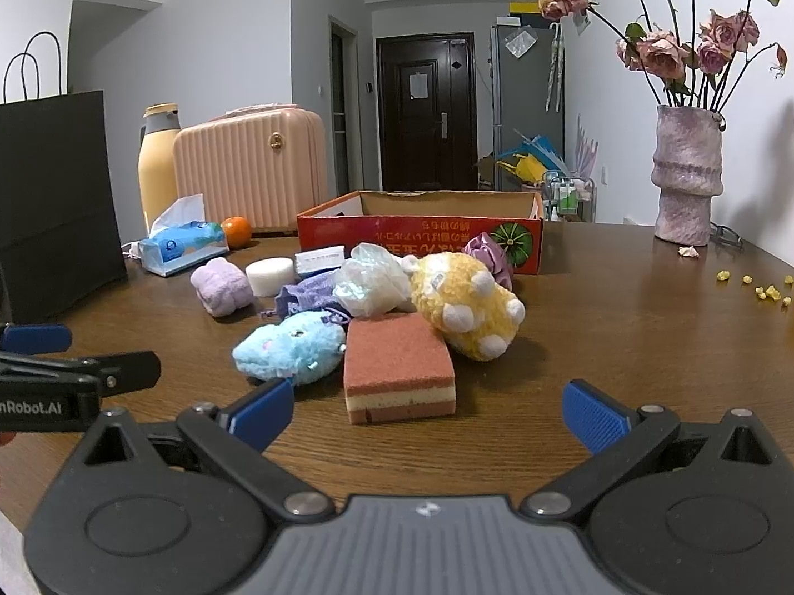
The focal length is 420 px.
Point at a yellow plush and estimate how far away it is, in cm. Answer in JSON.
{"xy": [457, 294], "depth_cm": 26.5}
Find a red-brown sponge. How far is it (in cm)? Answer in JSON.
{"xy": [399, 369], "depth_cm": 25.7}
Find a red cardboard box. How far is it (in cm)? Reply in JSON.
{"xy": [411, 223], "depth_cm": 50.7}
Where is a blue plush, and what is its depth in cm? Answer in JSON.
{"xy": [303, 349], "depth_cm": 27.8}
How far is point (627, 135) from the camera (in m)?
1.487
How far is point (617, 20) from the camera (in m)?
1.378
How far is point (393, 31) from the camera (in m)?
4.299
